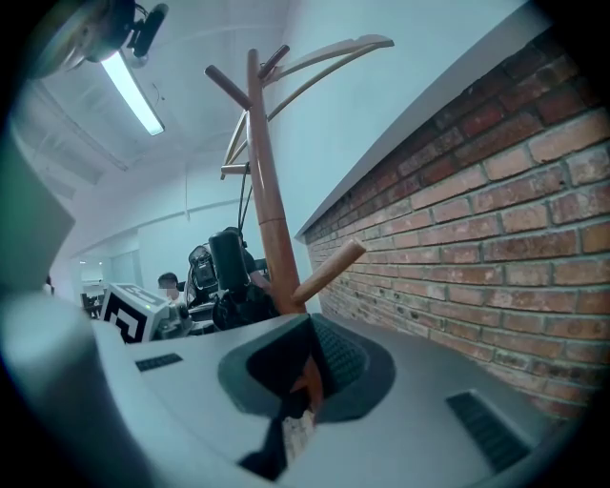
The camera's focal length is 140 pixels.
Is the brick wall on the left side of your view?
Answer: No, the brick wall is on the right side.
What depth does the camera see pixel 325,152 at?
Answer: approx. 58.8 cm
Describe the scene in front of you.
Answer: You are looking past a grey gripper body with a dark-rimmed opening at a wooden coat stand with angled pegs and hangers. Dark bags or similar items are near the stand, and a brick wall runs along the right. Behind on the left there is a box with a black-and-white square marker, a person in the background, and a bright ceiling light above.
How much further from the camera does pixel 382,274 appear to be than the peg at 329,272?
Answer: approx. 48.5 cm
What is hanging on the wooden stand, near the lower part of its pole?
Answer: Dark bags or straps.
